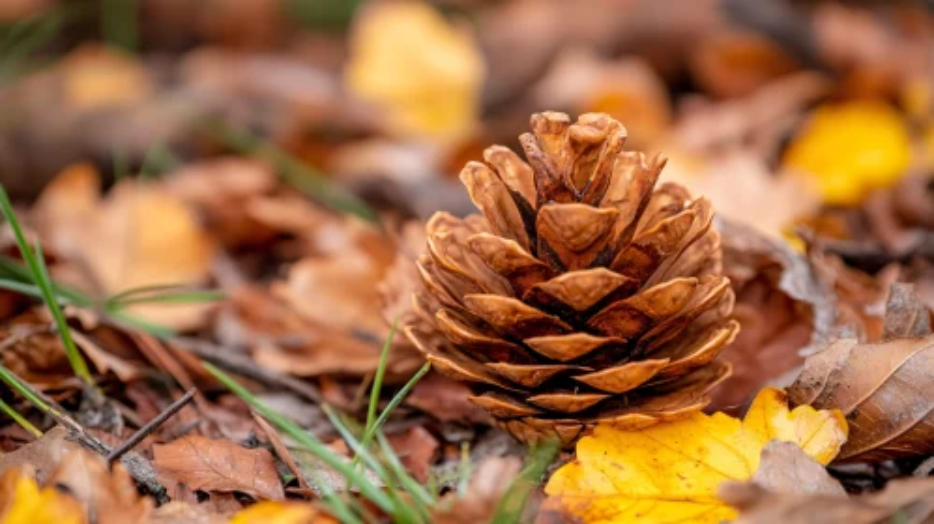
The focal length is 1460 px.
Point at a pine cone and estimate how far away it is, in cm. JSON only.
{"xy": [575, 285], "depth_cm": 27.0}
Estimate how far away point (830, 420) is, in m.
0.28
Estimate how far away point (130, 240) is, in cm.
42.2
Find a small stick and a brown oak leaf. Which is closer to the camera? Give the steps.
Small stick: at (246, 367), depth ≈ 33.1 cm
Brown oak leaf: at (218, 466), depth ≈ 28.3 cm
Depths: 28.3 < 33.1
Answer: brown oak leaf
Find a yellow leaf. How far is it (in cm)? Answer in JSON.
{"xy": [128, 240], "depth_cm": 42.2}
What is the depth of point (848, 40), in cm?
48.5
